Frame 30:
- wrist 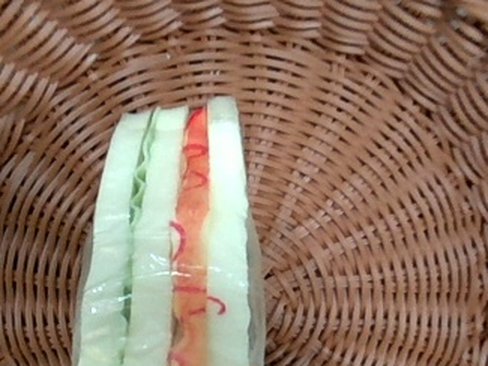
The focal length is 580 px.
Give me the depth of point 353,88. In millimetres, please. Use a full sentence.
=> Point 353,88 lies at roughly 241 mm from the camera.
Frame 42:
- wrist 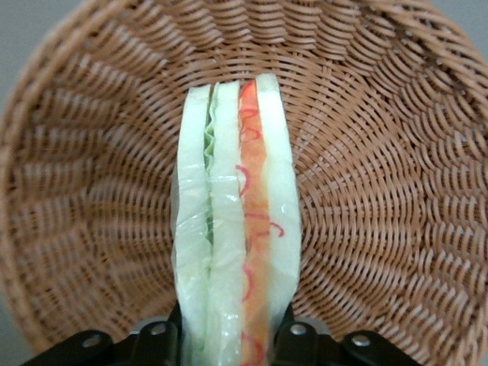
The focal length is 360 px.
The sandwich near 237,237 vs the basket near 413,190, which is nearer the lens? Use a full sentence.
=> When the sandwich near 237,237 and the basket near 413,190 are compared by distance to the camera, the closer is the sandwich.
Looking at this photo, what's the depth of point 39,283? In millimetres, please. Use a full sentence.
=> Seen from the camera, point 39,283 lies at a depth of 220 mm.
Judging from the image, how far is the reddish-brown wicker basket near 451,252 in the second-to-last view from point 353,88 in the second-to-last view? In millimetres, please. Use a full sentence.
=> The straight-line distance between the reddish-brown wicker basket near 451,252 in the second-to-last view and point 353,88 in the second-to-last view is 79 mm.
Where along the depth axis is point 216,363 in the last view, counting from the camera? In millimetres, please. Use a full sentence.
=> Measured from the camera, point 216,363 in the last view is 123 mm away.
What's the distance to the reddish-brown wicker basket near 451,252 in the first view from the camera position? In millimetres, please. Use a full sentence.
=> The reddish-brown wicker basket near 451,252 in the first view appears at a camera distance of 245 mm.
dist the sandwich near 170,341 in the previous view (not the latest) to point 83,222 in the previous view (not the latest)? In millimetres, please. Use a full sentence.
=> The sandwich near 170,341 in the previous view (not the latest) and point 83,222 in the previous view (not the latest) sit about 102 mm from each other.
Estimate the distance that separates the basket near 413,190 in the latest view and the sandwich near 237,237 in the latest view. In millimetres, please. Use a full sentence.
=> The 3D distance between the basket near 413,190 in the latest view and the sandwich near 237,237 in the latest view comes to 143 mm.
